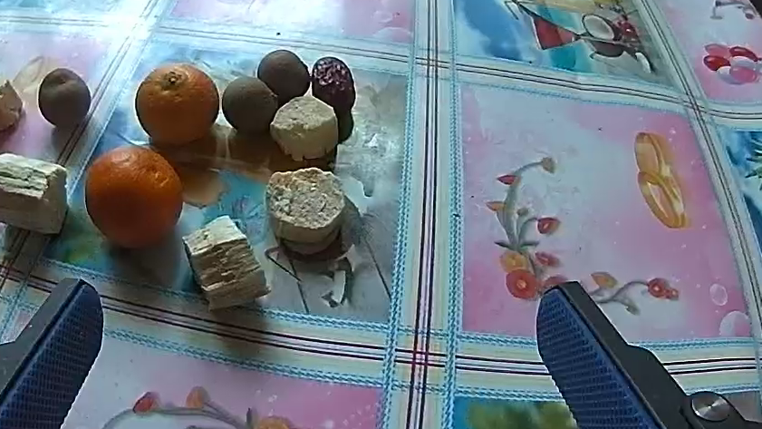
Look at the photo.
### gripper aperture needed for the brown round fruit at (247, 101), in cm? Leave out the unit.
2.2

